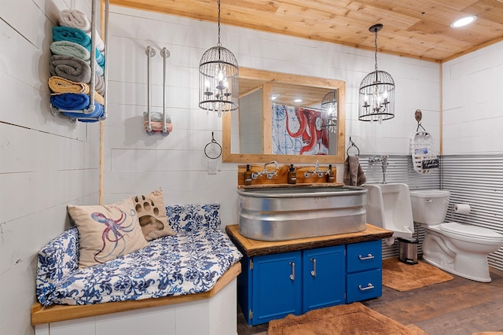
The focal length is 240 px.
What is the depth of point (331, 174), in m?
2.705
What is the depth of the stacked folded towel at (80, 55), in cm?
124.6
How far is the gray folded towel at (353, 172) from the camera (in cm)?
276.0
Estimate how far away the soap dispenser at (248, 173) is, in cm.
237.9
